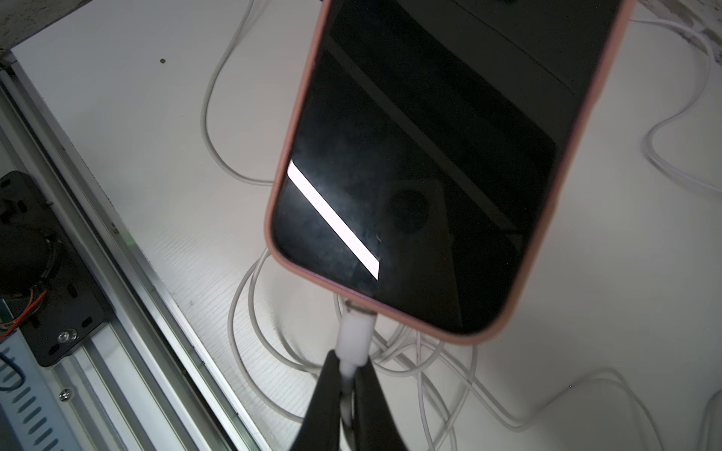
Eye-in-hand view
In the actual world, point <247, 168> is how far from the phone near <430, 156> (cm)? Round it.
Around 27 cm, point to point.

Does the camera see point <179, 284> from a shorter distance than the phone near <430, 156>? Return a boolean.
false

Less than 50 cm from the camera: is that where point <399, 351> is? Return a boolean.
true

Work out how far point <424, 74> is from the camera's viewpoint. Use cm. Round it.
Roughly 7 cm from the viewpoint.

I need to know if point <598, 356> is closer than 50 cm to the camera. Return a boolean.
true

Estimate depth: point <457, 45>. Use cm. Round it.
Maybe 7 cm.

